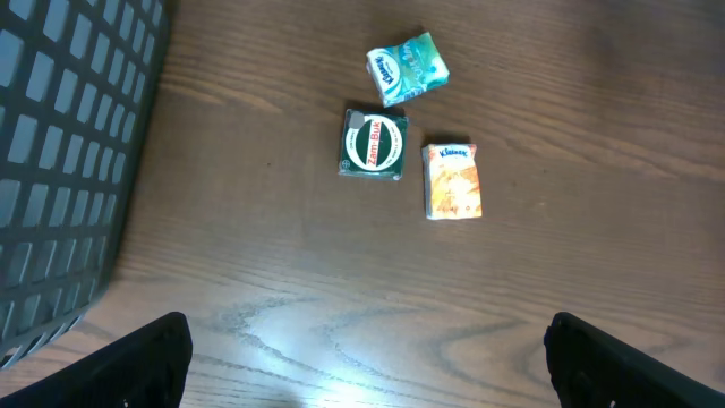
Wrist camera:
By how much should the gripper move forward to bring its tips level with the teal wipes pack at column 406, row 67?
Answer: Around 30.9 centimetres forward.
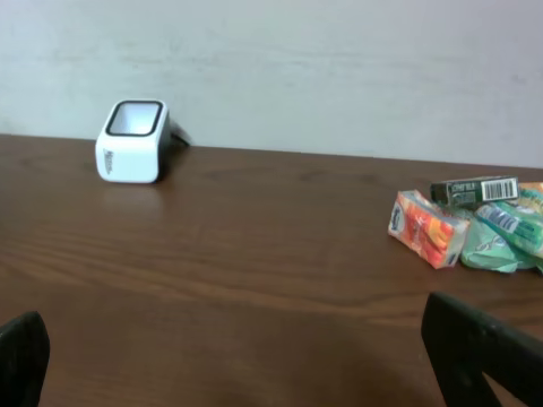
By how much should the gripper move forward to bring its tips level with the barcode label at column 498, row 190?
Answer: Around 26.1 centimetres forward.
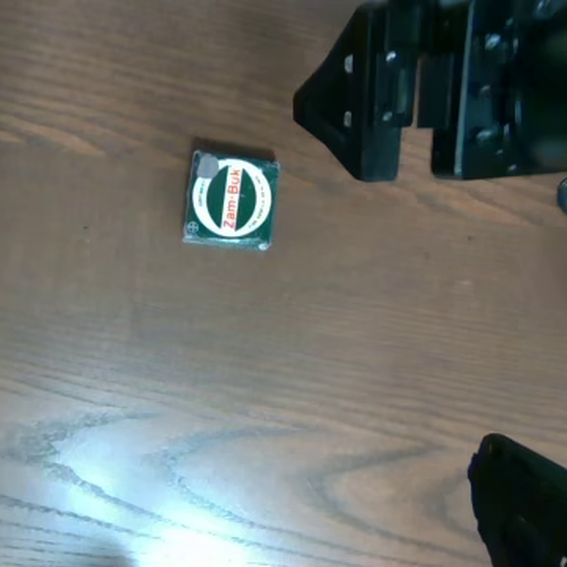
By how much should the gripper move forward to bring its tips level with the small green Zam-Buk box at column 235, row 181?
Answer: Around 28.8 centimetres forward.
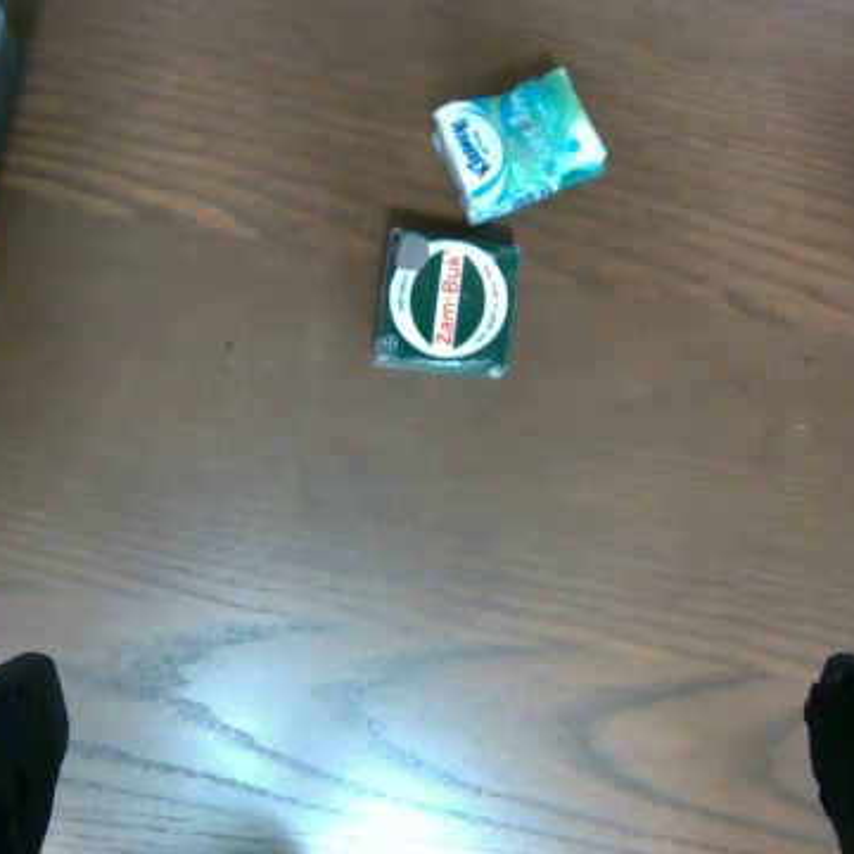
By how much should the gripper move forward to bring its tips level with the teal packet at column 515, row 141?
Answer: Around 31.0 centimetres forward.
